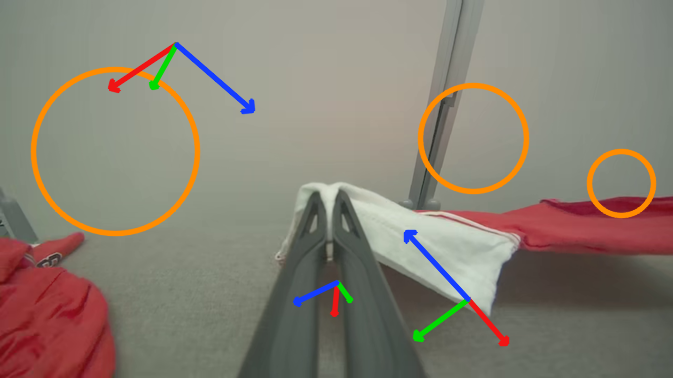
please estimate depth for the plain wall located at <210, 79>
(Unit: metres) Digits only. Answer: 0.480
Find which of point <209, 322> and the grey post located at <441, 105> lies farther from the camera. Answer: grey post located at <441, 105>
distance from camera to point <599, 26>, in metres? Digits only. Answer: 0.481
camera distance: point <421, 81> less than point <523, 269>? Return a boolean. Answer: False
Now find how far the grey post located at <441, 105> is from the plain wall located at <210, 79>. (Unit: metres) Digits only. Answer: 0.469
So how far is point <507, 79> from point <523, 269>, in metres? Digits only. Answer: 0.431
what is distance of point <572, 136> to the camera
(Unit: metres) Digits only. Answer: 0.585
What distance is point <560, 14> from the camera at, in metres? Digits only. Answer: 0.469
